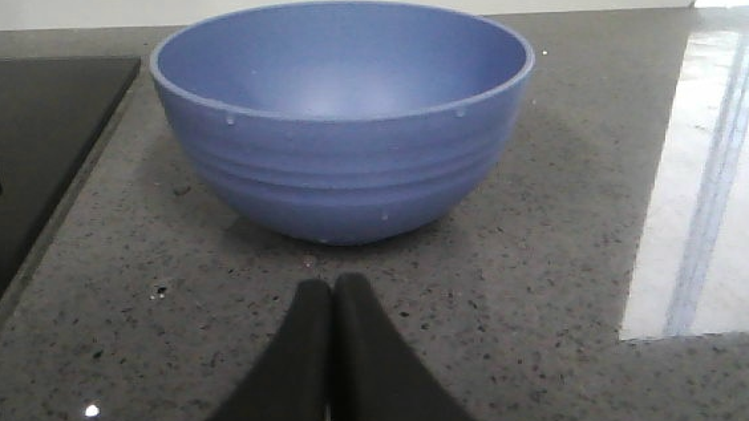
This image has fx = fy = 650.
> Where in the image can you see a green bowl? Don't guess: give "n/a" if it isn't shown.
n/a
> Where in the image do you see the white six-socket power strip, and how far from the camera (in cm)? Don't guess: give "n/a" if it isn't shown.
n/a
